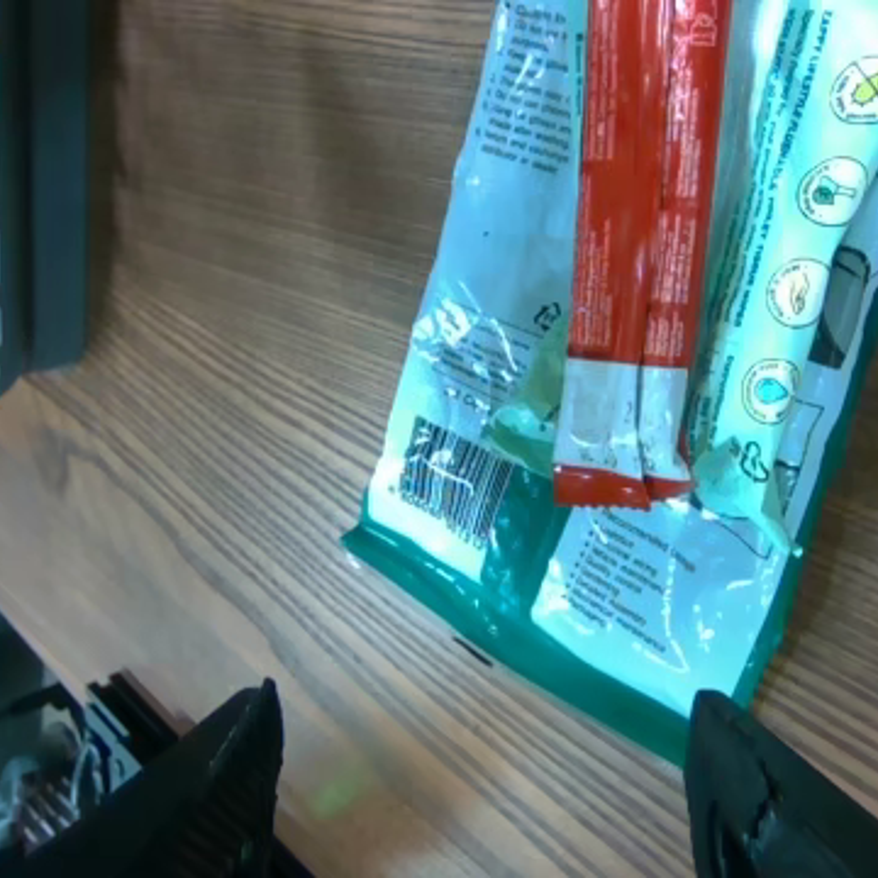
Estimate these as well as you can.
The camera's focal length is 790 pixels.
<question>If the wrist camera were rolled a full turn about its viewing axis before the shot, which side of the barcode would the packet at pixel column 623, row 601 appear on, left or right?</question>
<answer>right</answer>
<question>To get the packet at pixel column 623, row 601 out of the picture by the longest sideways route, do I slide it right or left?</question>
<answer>left</answer>
